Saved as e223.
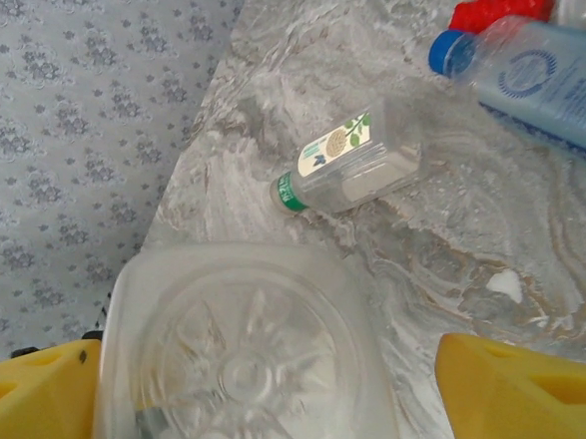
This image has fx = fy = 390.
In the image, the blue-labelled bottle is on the right.
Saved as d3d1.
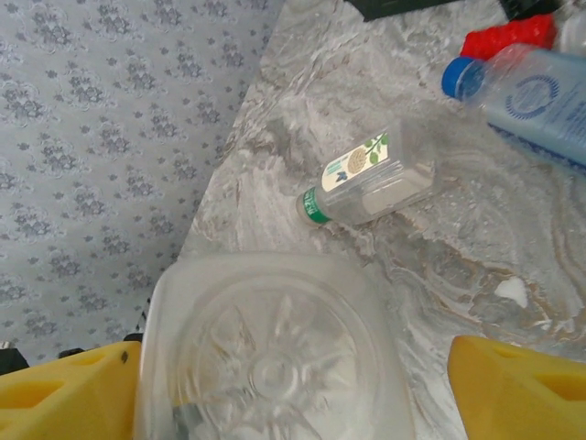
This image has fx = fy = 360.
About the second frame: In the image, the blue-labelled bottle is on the right.
